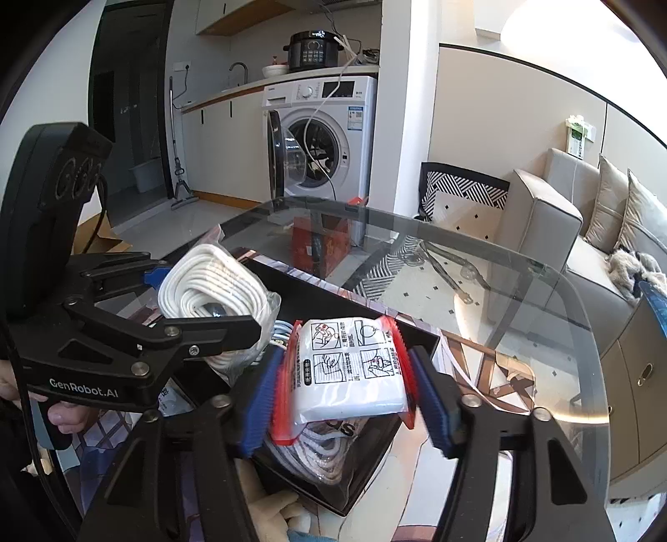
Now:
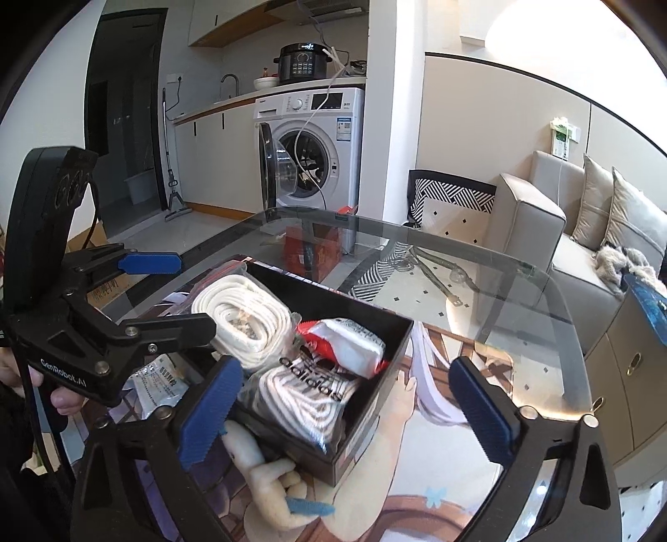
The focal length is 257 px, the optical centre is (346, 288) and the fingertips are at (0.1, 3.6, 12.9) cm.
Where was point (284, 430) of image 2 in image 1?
[287, 471]
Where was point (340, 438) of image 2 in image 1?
[352, 470]
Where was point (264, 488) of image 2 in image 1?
[264, 524]
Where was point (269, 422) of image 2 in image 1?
[268, 460]
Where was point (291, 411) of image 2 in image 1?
[293, 452]
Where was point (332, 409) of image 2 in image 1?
[342, 445]
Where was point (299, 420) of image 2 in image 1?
[302, 461]
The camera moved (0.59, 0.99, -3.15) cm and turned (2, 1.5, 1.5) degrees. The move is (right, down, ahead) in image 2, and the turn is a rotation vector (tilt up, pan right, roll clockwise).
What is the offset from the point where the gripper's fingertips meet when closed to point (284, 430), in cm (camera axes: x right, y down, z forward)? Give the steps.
Match in image 1: (287, 471)
Lens distortion: too large to triangulate
Depth ~ 12.0 cm
Right of the camera ~ -3.3 cm
Down from the camera ~ 7.7 cm
Offset = (right, down, depth) - fingertips = (-3.3, 7.7, 12.0) - (0.1, 3.6, 12.9) = (-3.4, 4.1, -0.9) cm
Between the fingers? no
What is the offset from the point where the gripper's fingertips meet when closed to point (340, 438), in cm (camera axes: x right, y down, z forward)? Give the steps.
Match in image 1: (352, 470)
Lens distortion: too large to triangulate
Depth ~ 12.6 cm
Right of the camera ~ -0.3 cm
Down from the camera ~ 8.4 cm
Offset = (right, down, depth) - fingertips = (-0.3, 8.4, 12.6) - (0.1, 3.6, 12.9) = (-0.4, 4.8, -0.3) cm
Between the fingers? no
